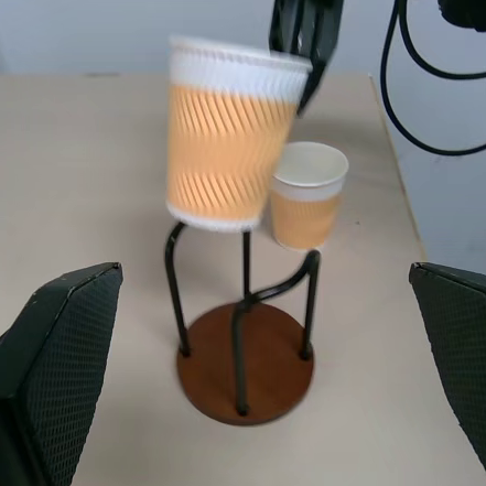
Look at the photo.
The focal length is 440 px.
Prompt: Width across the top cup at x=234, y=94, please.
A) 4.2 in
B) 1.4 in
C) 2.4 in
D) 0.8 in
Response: C)

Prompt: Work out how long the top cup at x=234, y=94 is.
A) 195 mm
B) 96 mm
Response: B)

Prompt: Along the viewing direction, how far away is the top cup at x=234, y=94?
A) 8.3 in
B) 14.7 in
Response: A)

